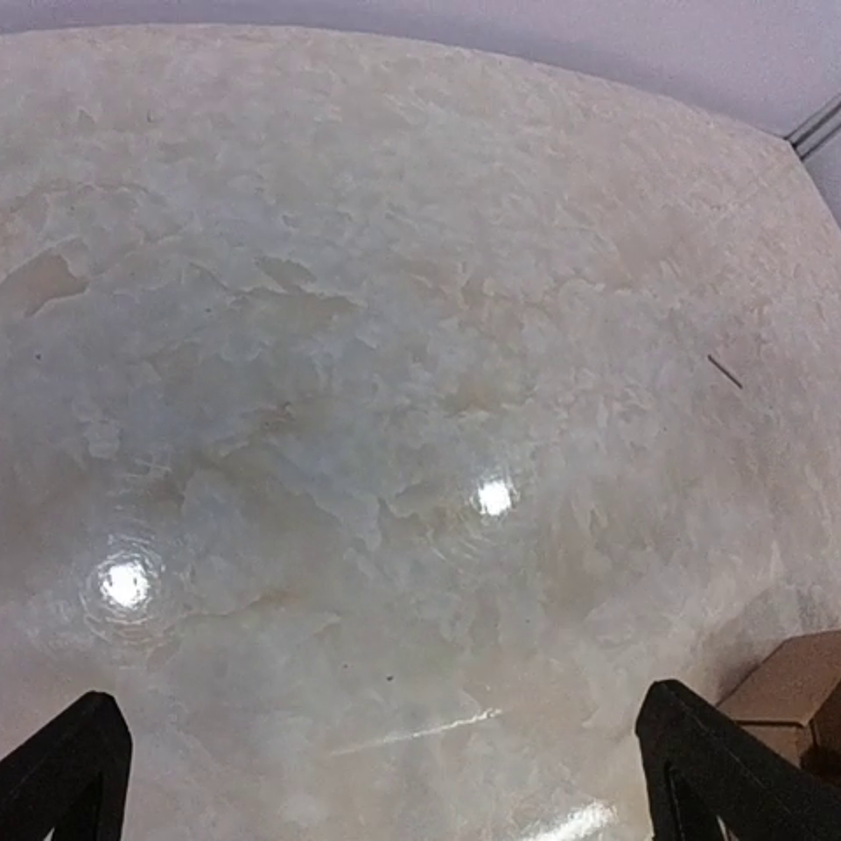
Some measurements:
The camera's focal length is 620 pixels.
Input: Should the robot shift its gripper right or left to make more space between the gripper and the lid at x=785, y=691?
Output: left
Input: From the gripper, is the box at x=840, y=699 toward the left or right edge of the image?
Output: right
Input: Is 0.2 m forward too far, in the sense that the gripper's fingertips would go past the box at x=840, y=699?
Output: yes
